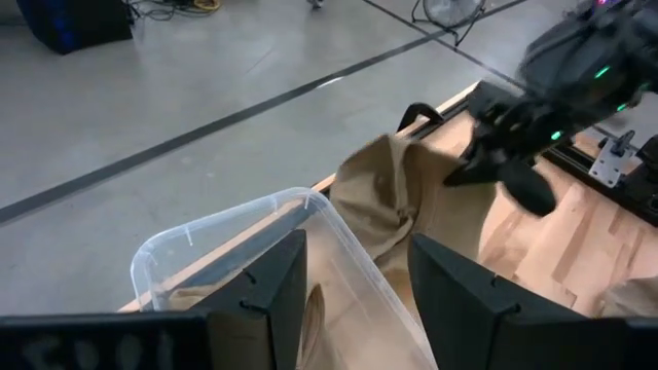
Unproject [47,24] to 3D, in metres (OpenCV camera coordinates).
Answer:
(-1.604, -0.922, 1.859)

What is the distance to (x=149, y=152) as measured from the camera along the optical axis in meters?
1.724

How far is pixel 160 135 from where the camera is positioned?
70.71 inches

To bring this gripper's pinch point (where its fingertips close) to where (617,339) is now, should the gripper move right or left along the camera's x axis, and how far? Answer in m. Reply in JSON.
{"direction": "right", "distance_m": 0.023}

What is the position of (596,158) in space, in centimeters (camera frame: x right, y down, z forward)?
(55.3, -6.0, 68.7)

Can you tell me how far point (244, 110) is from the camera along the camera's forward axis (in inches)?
79.60

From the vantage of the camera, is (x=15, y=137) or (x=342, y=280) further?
(x=15, y=137)

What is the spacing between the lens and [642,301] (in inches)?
19.96

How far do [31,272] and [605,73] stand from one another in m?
1.732

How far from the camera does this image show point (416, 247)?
0.096 metres

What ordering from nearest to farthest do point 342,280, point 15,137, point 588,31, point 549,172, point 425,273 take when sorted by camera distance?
point 425,273 < point 588,31 < point 342,280 < point 549,172 < point 15,137

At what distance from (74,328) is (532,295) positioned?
7.4 cm

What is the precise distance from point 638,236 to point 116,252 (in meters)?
1.635

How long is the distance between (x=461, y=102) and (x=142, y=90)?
1981 millimetres

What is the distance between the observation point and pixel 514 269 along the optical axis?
0.518 meters

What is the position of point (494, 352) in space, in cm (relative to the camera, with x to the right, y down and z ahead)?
(3.0, 3.1, 6.1)

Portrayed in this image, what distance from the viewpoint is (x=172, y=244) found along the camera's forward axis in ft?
1.052

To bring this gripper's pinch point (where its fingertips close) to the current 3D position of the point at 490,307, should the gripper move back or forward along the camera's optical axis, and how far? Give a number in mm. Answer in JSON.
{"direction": "back", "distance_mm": 48}

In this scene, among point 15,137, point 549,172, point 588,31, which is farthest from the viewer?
point 15,137

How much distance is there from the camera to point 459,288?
7.3 centimetres

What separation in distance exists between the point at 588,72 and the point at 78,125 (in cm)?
219.2

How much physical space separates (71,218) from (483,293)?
1790 mm

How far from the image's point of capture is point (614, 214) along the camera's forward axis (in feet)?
2.109

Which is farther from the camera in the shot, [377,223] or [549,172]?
[549,172]

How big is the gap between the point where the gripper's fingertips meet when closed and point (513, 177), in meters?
0.310

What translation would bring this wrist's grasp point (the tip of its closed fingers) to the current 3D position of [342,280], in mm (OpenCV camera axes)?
(4, 99, 314)

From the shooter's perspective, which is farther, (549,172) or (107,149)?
(107,149)
